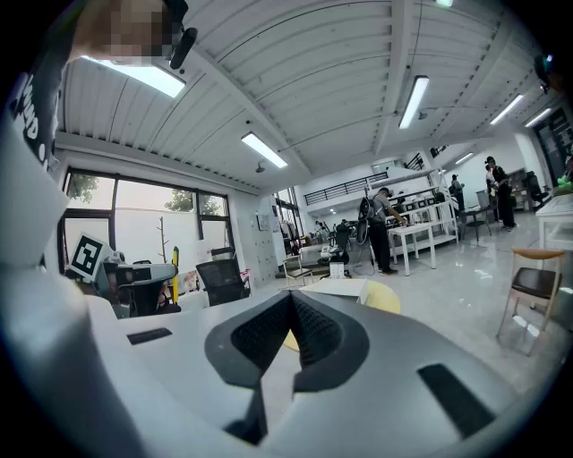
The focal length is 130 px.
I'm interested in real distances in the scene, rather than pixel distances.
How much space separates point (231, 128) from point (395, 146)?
4.09 m

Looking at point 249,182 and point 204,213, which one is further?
point 249,182

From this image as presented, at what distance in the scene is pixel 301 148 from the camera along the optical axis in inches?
112.09

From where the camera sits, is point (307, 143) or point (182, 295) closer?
point (182, 295)

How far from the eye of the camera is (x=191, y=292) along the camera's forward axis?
2144 mm

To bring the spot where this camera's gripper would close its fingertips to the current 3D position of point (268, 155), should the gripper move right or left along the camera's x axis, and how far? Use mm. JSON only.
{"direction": "left", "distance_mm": 349}

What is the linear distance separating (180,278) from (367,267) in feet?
13.12

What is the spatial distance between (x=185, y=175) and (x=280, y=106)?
7.981ft

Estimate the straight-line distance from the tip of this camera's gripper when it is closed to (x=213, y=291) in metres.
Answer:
1.86

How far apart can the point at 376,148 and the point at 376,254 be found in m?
2.64

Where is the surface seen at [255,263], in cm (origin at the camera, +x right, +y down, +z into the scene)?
(-82.7, 94.0, 335.4)

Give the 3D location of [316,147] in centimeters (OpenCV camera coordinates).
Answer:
(67.2, -187.6, 287.7)

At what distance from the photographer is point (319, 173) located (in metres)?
3.90

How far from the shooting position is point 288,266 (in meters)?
4.12

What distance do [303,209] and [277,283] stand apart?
397.5cm

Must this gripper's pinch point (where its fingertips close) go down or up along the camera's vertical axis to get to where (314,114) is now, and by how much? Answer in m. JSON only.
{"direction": "up", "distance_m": 1.968}

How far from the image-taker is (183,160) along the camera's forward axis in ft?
7.34

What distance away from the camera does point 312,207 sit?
19.719ft

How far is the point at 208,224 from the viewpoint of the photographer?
3.20 meters

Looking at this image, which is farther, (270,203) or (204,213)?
(270,203)

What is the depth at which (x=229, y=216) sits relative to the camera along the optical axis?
3.77 metres

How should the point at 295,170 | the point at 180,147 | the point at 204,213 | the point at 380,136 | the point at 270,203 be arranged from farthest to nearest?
the point at 270,203
the point at 295,170
the point at 204,213
the point at 380,136
the point at 180,147

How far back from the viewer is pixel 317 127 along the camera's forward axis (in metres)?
2.23

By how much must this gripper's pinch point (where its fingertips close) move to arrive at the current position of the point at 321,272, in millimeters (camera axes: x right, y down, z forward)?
(870, 1106, 3180)

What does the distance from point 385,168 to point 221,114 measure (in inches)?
265.10

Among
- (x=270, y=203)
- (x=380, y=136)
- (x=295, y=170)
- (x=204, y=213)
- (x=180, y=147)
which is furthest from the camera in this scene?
(x=270, y=203)

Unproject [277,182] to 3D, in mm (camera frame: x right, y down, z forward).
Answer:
(-337, -1534, 4480)
